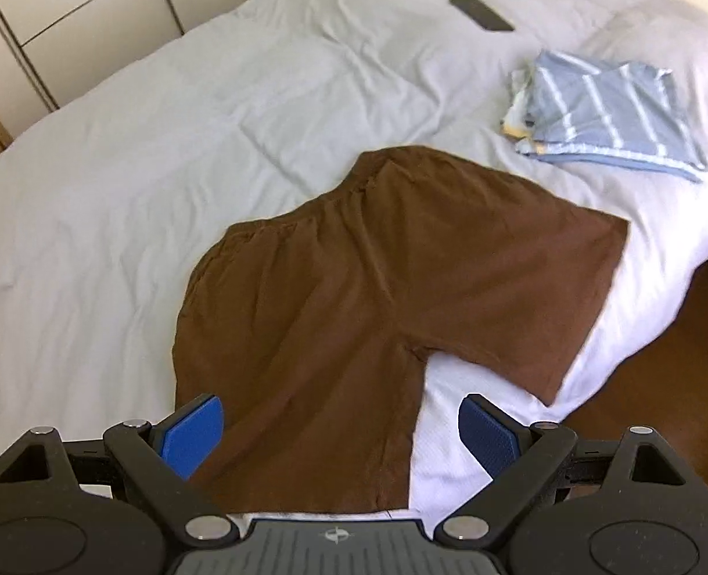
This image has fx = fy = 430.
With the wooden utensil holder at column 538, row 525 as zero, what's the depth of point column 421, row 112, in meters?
no wooden utensil holder visible
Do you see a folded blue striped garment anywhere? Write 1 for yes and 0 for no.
1
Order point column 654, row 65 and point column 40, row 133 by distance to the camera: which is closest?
point column 654, row 65
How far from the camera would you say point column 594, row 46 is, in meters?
about 0.688 m
